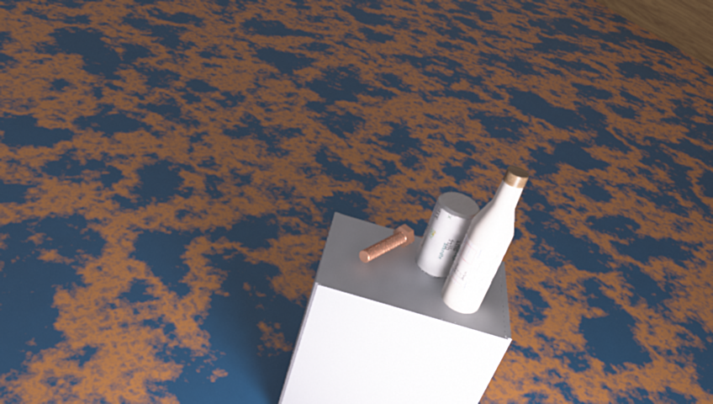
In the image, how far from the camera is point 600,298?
1.698 metres

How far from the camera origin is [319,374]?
109.7 centimetres

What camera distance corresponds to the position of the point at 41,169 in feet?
5.046

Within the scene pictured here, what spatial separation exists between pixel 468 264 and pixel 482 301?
10.3cm

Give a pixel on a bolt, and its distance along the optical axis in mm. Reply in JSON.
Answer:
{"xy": [388, 243], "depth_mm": 1092}

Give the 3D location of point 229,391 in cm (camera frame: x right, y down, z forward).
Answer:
(-21.3, 31.7, 118.2)

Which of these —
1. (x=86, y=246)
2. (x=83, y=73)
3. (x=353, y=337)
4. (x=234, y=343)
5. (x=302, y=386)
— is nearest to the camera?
(x=353, y=337)

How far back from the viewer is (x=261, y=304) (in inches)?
54.08

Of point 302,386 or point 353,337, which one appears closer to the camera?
point 353,337

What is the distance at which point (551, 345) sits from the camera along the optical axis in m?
1.504

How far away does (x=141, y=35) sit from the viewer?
2.226 metres

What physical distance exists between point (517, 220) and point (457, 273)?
0.930 m

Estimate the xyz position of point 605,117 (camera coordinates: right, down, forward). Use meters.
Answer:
(0.958, -0.325, 2.718)

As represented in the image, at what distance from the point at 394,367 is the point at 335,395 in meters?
0.117

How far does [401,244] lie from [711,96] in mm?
2763

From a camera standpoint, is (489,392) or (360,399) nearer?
(360,399)

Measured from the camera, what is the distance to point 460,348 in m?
1.033

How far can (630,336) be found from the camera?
5.263ft

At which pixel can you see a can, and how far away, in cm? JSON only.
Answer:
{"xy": [446, 233], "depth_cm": 104.4}
